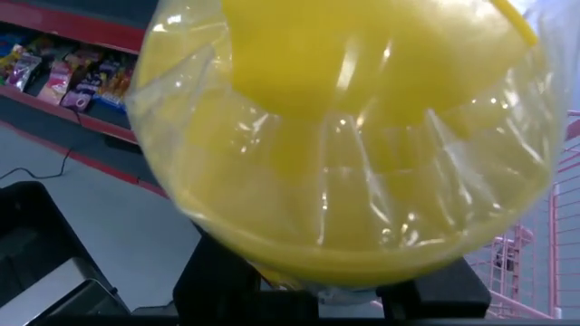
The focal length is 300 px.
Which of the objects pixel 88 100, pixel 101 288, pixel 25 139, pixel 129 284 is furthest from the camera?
pixel 25 139

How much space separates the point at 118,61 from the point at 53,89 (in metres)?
0.229

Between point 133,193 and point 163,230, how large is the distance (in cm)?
24.1

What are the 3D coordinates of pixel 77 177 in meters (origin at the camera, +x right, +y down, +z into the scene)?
(-1.022, 0.074, 1.433)

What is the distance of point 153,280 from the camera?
1.202 metres

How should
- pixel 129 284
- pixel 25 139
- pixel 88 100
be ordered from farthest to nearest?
pixel 25 139
pixel 129 284
pixel 88 100

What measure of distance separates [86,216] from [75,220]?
1.95 inches

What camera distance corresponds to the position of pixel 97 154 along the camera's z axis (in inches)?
53.34

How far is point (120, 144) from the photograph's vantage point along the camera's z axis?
1347mm

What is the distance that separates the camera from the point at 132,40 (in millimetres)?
446

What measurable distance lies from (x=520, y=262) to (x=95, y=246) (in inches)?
58.17

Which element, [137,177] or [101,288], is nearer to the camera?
[101,288]

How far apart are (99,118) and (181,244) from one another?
1.944 ft

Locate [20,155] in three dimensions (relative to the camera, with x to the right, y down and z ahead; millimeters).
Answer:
(-1387, -38, 1532)

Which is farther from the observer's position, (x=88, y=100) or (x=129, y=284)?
(x=129, y=284)

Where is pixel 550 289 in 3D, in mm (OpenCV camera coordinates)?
(469, 227, 534)

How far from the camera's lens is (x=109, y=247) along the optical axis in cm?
127.5

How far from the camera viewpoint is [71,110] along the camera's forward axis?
0.957m

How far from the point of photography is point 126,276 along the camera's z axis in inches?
48.01

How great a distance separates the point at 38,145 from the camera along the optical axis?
153.9 cm

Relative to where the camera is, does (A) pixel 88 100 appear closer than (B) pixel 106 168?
Yes

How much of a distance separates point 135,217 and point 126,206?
0.242ft

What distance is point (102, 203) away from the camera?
135.8 cm
